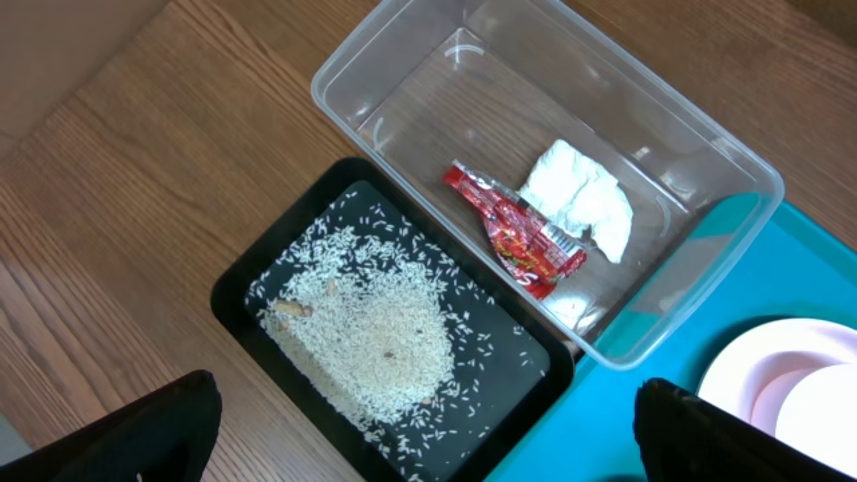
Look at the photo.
Is the white napkin seen at (572, 192) leftward or rightward of the gripper?
Answer: Right
Is the red wrapper seen at (542, 255) leftward or rightward of the gripper?
Answer: Right
Is the black tray seen at (518, 410) leftward or rightward of the gripper?
Answer: Right
Determine if the end effector, advanced 100 millimetres along its pointing direction, would still be short of the red wrapper seen at (542, 255).
Answer: Yes
Before grasping, in my camera's picture, do I need to go up or down to point straight at the black tray seen at (518, 410)?
Answer: Down
